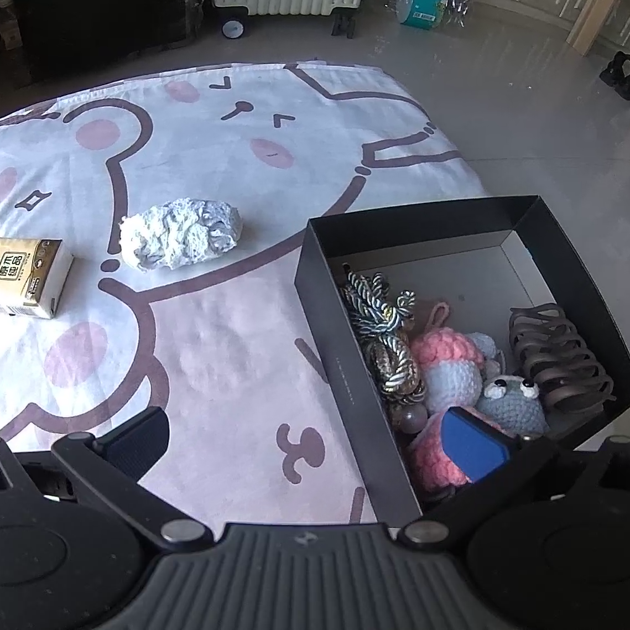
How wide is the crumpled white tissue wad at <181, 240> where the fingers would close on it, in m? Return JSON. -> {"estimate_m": 0.044}
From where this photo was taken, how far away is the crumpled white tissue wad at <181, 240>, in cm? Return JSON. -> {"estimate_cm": 25.3}
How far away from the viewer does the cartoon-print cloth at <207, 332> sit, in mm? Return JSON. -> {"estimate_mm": 264}
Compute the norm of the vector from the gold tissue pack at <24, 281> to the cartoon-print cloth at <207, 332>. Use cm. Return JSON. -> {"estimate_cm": 13.5}
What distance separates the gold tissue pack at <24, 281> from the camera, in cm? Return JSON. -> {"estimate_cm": 23.4}
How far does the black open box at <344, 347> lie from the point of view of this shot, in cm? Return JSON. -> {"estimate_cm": 21.4}
